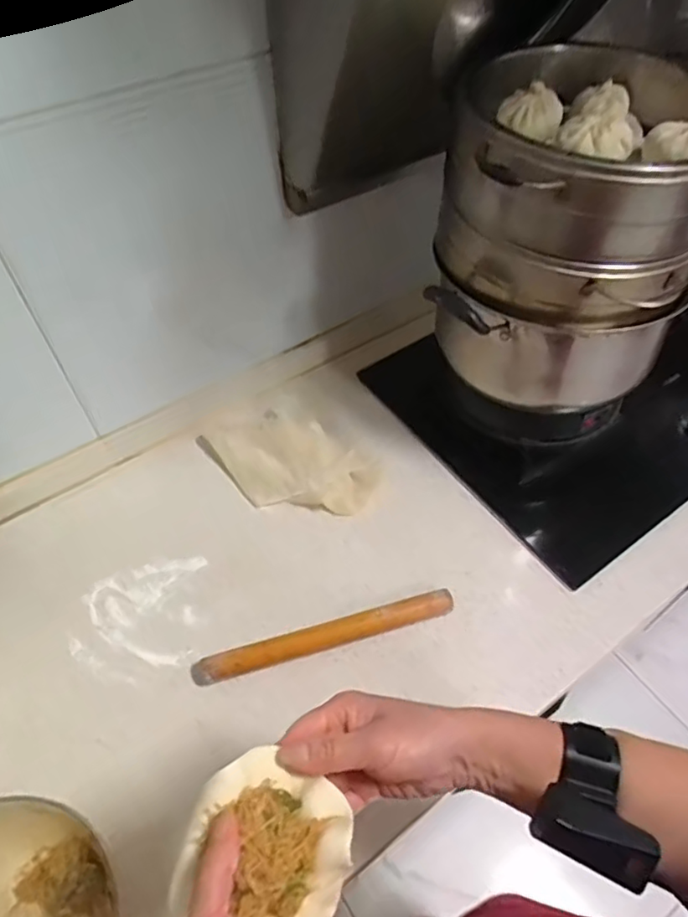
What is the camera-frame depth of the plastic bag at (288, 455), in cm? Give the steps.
Edge pixels: (203, 449), (378, 466)
Actual size across the view ~ 23.5 cm
Apparent size = sqrt((378 - 203)**2 + (466 - 449)**2) = 176 px
Focal length ~ 610 px
Depth = focal length * actual size / apparent size = 610 * 23.5 / 176 = 81.4 cm
